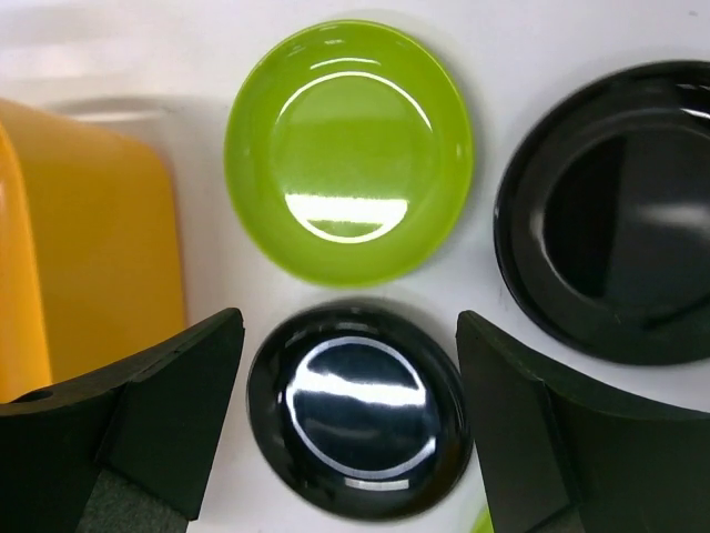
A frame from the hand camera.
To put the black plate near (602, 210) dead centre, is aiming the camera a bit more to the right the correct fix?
yes
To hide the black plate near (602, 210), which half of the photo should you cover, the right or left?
right
